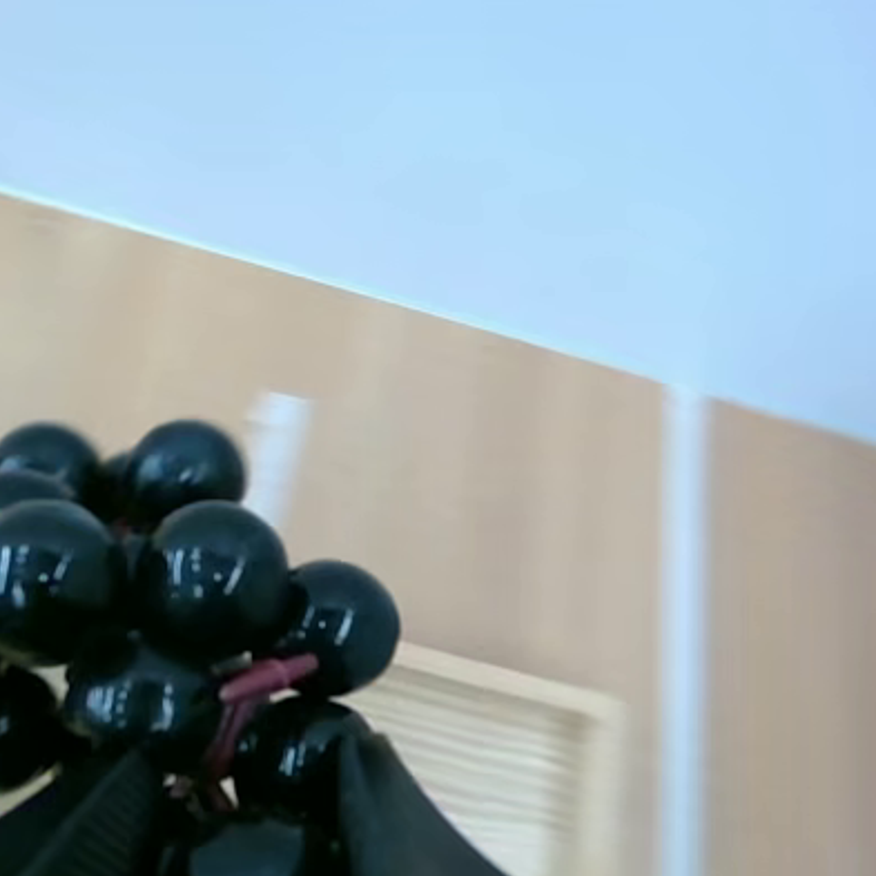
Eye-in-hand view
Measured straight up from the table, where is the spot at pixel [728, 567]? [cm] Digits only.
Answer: 0.0
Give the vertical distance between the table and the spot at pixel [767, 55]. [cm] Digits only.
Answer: 14.5
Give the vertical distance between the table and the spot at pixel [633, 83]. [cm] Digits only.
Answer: 12.4
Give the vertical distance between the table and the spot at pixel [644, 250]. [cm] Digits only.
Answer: 6.7
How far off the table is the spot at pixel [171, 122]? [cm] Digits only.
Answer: 5.0
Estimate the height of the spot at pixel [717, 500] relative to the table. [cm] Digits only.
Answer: 0.0
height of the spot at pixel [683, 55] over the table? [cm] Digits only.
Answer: 13.7
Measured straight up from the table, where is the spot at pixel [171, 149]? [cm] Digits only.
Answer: 3.7
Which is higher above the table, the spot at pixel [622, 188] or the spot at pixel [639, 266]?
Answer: spot at pixel [622, 188]
